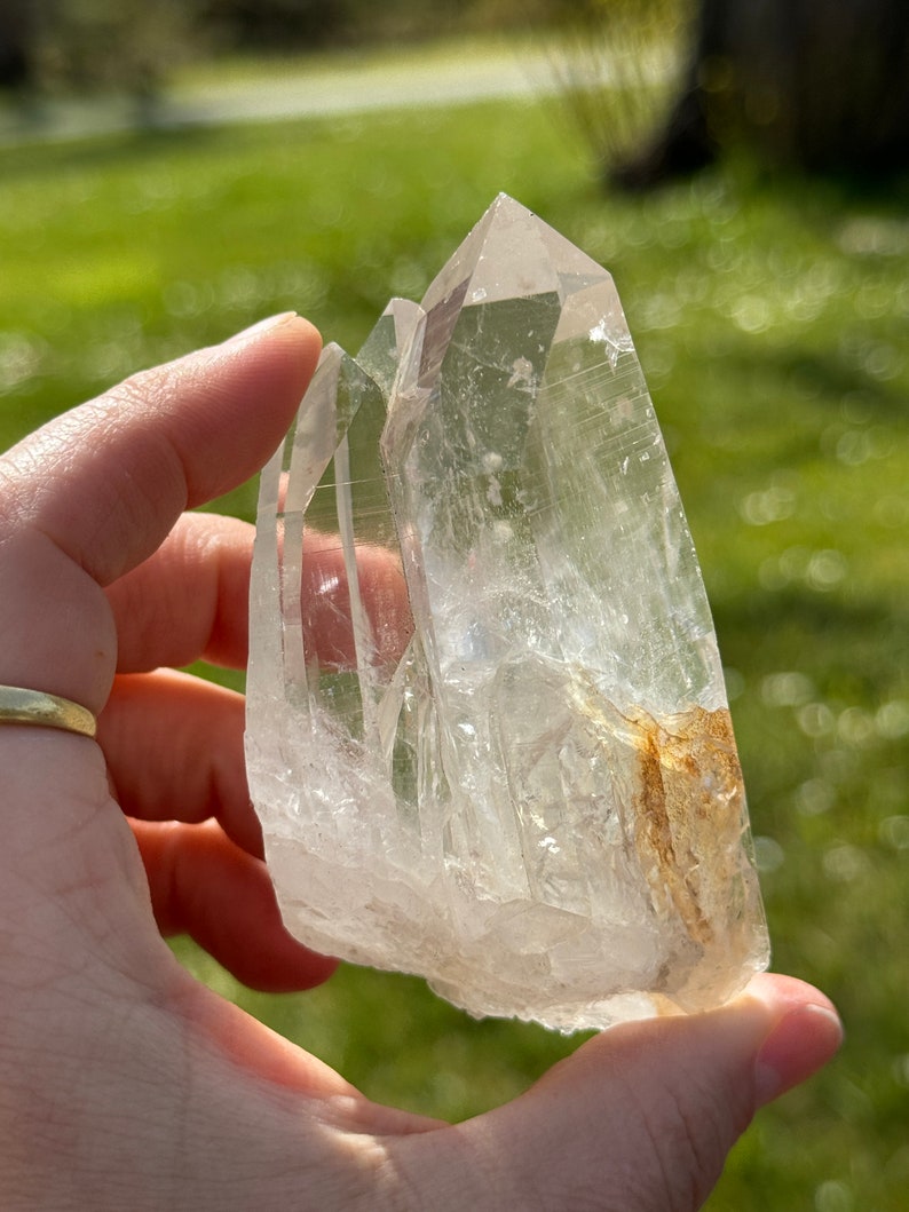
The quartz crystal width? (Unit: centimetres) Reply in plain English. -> 5.3 centimeters or so.
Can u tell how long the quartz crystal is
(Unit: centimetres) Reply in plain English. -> Approximately 9.3 centimeters.
